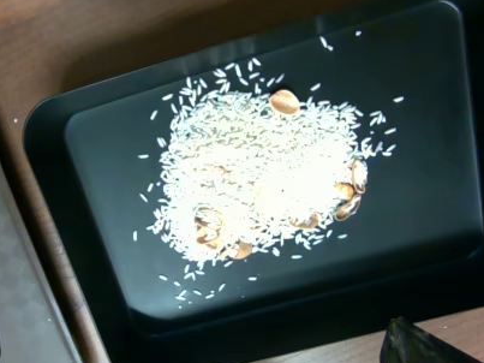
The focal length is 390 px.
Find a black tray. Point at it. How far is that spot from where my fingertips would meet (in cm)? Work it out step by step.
Where the fingertips would meet: at (184, 353), depth ≈ 9.5 cm
Black tray: at (446, 253), depth ≈ 26.1 cm
Forward = object depth - fingertip depth = 26.1 - 9.5 = 16.6 cm
Right of the fingertips ≈ 17.7 cm
Down from the fingertips ≈ -0.6 cm
Distance = √(forward² + right² + down²) = √(16.6² + 17.7² + (-0.6)²) = 24.3 cm
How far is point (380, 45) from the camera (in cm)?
22.7
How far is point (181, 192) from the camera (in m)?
0.253
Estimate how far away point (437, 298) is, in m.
0.244
